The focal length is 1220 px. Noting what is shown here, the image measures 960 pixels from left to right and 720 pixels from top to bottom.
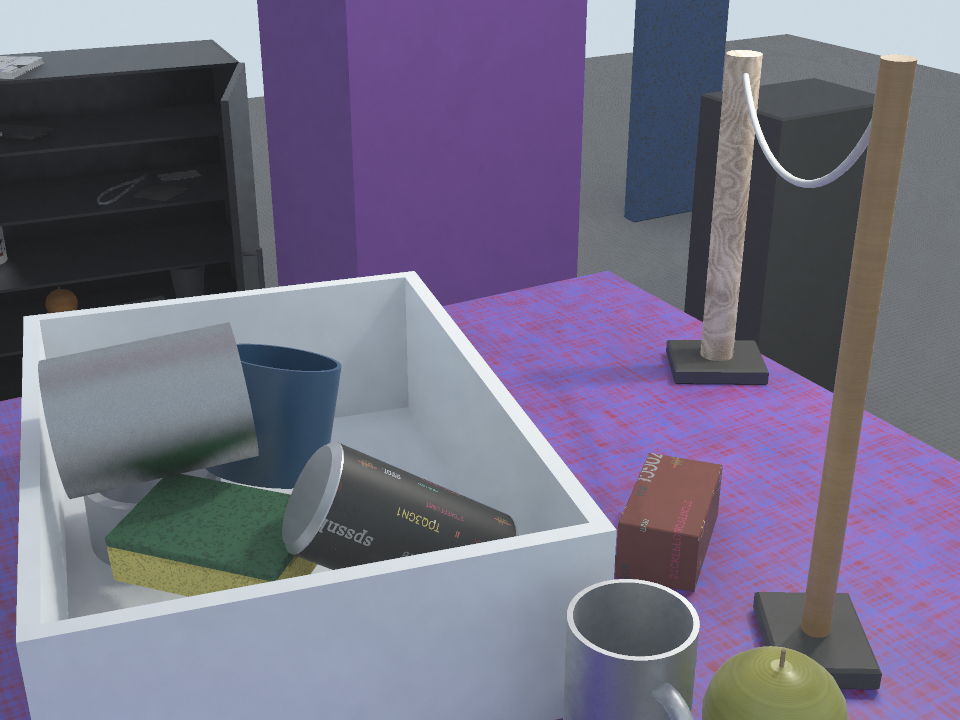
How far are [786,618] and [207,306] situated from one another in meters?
0.48

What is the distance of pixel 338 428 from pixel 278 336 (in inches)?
3.59

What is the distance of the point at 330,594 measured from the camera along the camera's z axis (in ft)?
1.98

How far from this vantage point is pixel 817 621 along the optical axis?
28.46 inches

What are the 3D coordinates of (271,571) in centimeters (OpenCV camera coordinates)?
(-11.3, 11.5, 66.1)

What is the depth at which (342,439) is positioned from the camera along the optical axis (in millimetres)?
973

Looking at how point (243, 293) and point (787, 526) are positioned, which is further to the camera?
point (243, 293)

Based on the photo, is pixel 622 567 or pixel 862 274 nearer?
pixel 862 274

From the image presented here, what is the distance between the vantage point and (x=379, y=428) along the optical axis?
990mm

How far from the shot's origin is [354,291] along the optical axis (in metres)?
0.96

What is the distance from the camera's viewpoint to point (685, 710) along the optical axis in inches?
22.21

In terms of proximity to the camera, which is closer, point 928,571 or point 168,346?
point 168,346

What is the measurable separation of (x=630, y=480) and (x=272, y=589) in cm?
39.2

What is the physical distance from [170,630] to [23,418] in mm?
240

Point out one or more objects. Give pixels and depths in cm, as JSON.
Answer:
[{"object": "sponge", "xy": [203, 538], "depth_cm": 68.8}, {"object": "mug", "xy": [147, 409], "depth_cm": 69.3}]

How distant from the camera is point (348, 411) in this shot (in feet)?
3.31

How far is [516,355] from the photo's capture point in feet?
3.69

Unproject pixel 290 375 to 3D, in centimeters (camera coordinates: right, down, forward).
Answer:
(-12.3, 1.0, 78.8)
